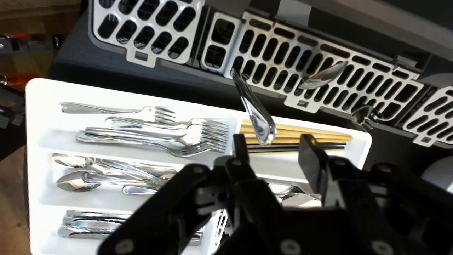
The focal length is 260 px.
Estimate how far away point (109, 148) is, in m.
0.383
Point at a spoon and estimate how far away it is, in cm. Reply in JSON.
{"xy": [323, 75], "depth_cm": 25.3}
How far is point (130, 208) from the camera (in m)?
0.412
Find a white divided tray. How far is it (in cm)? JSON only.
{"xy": [45, 106], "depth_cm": 35.6}
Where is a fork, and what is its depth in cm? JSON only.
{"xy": [366, 115], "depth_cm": 29.3}
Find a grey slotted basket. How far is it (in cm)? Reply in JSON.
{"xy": [261, 52], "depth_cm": 25.1}
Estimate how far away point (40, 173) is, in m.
0.375
